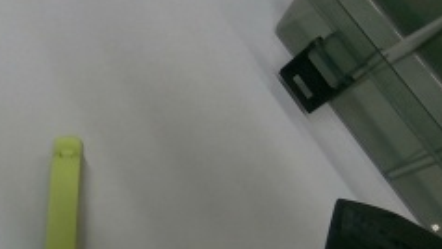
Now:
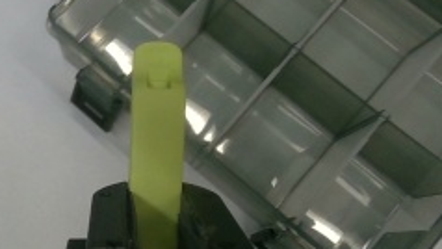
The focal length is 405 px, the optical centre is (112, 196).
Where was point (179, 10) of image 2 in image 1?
[399, 24]
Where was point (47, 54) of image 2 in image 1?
[257, 22]
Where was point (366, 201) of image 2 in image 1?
out of view
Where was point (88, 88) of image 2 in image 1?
[321, 56]
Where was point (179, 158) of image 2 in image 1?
moved
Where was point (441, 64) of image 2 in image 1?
out of view
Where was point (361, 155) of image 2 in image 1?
out of view
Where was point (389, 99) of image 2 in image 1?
out of view
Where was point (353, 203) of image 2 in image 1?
out of view
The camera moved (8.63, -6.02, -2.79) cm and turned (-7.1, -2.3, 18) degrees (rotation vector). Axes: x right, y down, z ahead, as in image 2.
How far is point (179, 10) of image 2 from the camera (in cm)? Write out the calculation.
In image 1: (399, 24)
Lens distortion: small
Corrected for the turn = (399, 24) rotated by (7.1, 2.3, -18) degrees = (364, -139)
Parallax in x = 364 - 179 = 185 px
Pixels from centre = 364 - 112 = 252 px
Depth = (focal length · move right - pixels from centre · move ahead) / parallax = (405 · 8.63 - 252 · (-2.79)) / 185 = (3495.15 - (-703.08)) / 185 = 4198.23 / 185 = 22.7 cm
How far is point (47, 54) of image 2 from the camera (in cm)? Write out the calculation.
In image 1: (257, 22)
Lens distortion: small
Corrected for the turn = (257, 22) rotated by (7.1, 2.3, -18) degrees = (212, -87)
Parallax in x = 212 - 47 = 165 px
Pixels from centre = 212 - 112 = 100 px
Depth = (focal length · move right - pixels from centre · move ahead) / parallax = (405 · 8.63 - 100 · (-2.79)) / 165 = (3495.15 - (-279)) / 165 = 3774.15 / 165 = 22.9 cm
